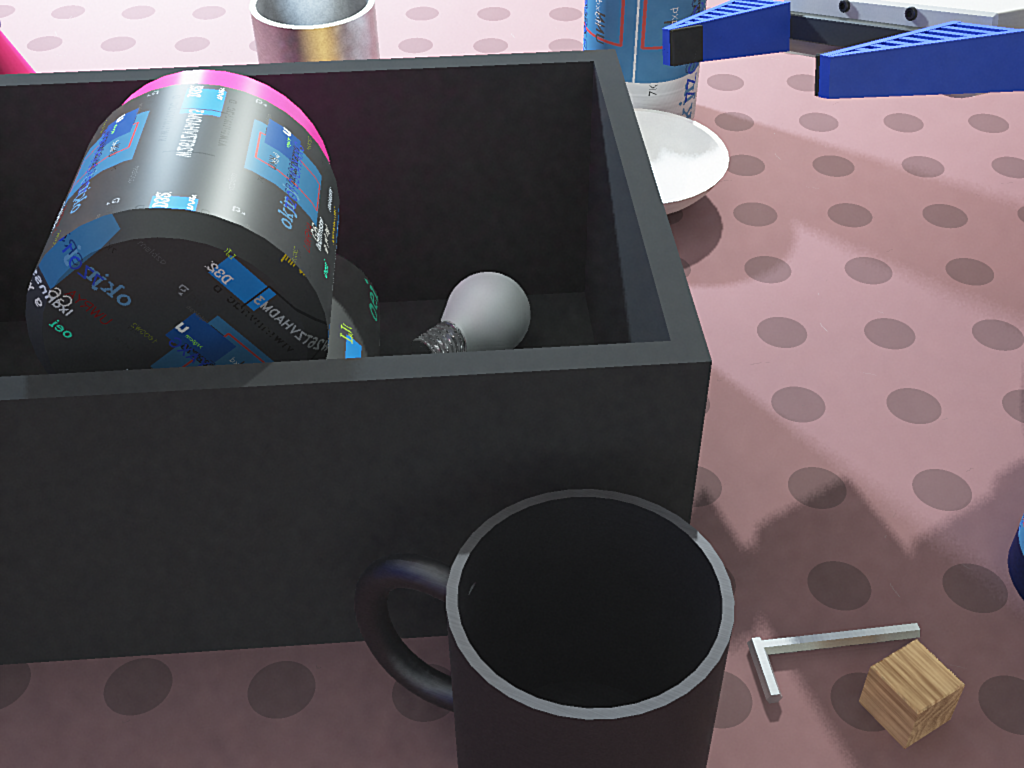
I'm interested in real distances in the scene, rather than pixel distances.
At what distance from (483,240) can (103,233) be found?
227 mm

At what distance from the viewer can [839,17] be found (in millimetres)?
450

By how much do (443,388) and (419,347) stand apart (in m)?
0.157

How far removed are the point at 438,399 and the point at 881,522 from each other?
202 mm

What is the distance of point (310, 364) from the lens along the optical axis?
0.334m

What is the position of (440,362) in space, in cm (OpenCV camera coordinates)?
(-2.0, -0.6, 33.4)

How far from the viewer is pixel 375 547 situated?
1.231ft

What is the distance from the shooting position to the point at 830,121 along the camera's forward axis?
0.678m

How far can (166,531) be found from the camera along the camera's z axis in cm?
36.3

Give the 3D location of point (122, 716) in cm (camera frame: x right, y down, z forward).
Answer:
(-12.8, 11.0, 38.6)

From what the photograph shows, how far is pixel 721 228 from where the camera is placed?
596 millimetres

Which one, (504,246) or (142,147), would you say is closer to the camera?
(142,147)

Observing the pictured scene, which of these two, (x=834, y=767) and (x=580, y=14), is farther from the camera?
(x=580, y=14)

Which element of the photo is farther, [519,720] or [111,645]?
[111,645]

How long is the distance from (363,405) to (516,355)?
0.151ft

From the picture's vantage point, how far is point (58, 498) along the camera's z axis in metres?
0.350

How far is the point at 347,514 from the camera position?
364 millimetres

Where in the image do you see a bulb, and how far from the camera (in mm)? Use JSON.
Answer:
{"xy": [479, 317], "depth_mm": 491}

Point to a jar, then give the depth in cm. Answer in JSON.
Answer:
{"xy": [191, 235], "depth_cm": 32.7}
